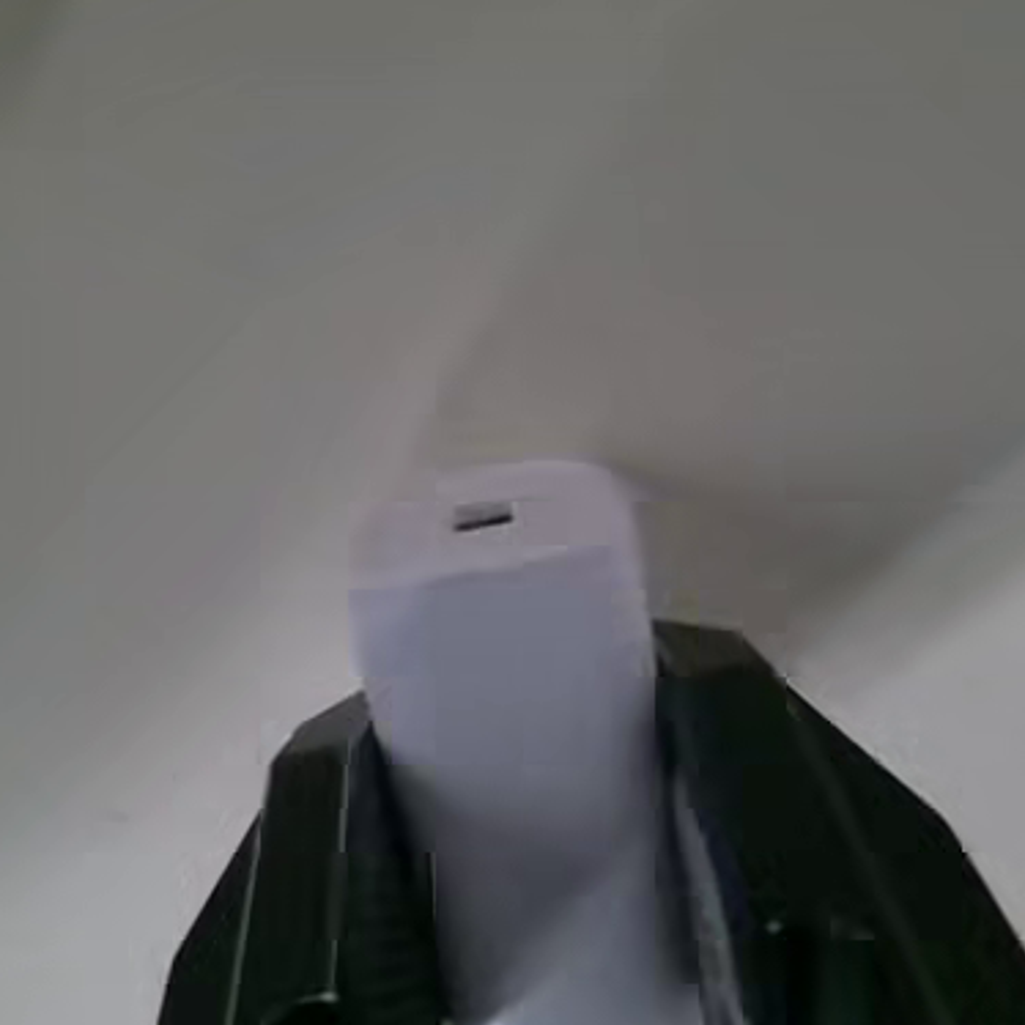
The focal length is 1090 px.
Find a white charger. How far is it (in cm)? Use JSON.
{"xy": [524, 730], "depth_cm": 7.8}
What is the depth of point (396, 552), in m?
0.079
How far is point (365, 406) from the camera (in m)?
0.110
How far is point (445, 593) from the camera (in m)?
0.077
